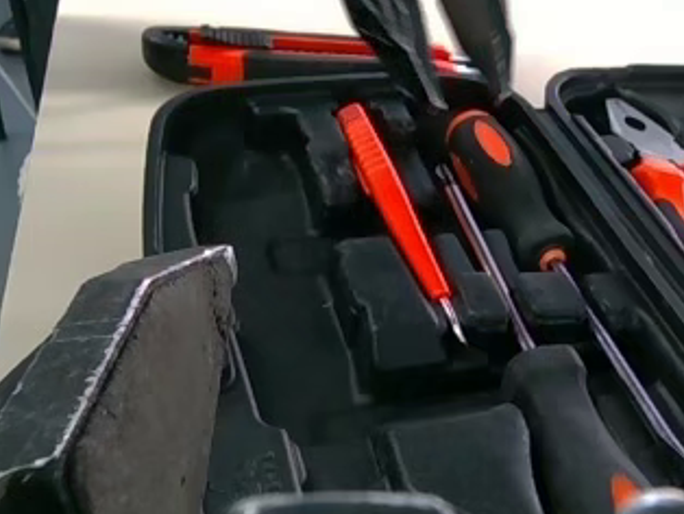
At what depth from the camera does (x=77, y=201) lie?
313 millimetres

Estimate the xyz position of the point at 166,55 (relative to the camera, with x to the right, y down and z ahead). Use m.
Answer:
(-0.071, -0.083, 0.360)

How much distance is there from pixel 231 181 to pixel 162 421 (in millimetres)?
230

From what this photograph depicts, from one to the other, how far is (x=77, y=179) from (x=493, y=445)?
0.631 feet

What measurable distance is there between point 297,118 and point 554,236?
0.341 ft

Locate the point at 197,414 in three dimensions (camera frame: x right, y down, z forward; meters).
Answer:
(-0.014, 0.016, 0.088)

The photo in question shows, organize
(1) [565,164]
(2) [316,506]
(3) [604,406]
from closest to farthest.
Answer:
1. (2) [316,506]
2. (3) [604,406]
3. (1) [565,164]

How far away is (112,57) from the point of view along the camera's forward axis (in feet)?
1.286

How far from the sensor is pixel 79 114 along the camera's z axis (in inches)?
14.02

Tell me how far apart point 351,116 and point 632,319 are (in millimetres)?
124

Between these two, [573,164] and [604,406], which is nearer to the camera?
[604,406]

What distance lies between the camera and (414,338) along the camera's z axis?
9.19 inches

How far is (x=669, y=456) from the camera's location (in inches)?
8.21

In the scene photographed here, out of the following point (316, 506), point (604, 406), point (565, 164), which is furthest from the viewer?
point (565, 164)

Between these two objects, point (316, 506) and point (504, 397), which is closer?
point (316, 506)

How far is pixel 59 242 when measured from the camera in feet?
0.970

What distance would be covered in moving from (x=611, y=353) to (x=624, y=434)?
0.083 feet

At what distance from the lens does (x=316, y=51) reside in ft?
1.183

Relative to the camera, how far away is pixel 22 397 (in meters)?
0.066

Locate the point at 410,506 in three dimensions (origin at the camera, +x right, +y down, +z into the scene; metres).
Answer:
(0.004, 0.015, 0.053)

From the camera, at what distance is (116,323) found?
0.236ft

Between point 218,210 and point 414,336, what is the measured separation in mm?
90

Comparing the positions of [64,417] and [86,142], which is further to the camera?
[86,142]
